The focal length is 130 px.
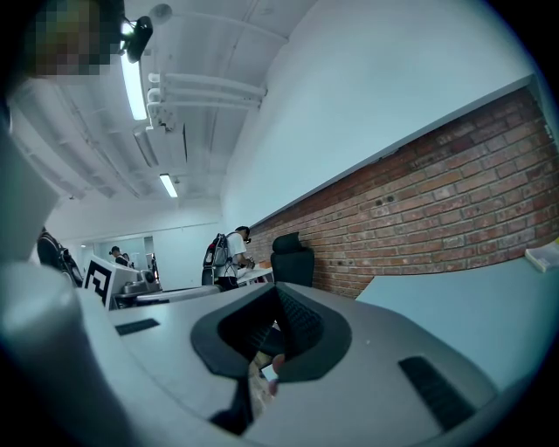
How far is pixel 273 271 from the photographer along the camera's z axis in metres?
1.302

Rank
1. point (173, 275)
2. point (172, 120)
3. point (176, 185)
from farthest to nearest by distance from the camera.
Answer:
point (173, 275) > point (176, 185) > point (172, 120)

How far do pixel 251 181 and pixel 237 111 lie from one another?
3.886 ft

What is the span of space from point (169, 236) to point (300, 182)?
14.828 feet

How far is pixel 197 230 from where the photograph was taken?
12.930 ft

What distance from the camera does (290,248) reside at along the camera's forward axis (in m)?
1.163

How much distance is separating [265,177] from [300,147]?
24.96 inches

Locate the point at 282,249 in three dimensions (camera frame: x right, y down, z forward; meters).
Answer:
(0.021, 0.268, 1.229)

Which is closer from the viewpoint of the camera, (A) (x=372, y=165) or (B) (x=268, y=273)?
(A) (x=372, y=165)

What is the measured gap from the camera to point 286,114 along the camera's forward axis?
1004mm

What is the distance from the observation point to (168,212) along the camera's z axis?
3607 mm

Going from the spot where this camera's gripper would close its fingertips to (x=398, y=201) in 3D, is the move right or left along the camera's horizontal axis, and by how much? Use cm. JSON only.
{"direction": "right", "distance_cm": 64.2}

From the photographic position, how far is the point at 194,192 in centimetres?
389.4

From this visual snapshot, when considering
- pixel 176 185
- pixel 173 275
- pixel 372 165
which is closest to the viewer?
pixel 372 165

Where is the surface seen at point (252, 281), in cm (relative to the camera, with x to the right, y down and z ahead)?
(-35.1, 77.8, 158.7)

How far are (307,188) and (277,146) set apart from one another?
586 mm

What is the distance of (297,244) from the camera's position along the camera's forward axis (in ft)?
3.620

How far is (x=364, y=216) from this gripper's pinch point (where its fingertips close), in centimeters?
84.3

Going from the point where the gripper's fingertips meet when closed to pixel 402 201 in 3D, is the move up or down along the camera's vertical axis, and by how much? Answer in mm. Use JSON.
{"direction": "up", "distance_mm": 158}

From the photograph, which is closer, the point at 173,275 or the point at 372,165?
the point at 372,165

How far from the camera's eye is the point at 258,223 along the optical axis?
6.380 feet

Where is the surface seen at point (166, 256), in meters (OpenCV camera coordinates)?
(-3.570, 1.108, 3.314)

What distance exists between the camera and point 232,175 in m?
2.750

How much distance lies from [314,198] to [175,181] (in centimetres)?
332.4

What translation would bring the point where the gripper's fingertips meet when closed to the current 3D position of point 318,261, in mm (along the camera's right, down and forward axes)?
(351, 313, 1032)

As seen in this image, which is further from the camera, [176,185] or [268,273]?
[176,185]

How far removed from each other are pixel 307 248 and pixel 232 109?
224.3 centimetres
